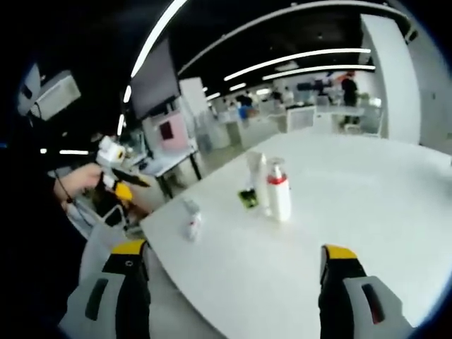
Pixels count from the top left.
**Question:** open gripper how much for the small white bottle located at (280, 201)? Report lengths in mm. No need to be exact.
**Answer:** That'd be about 51 millimetres.

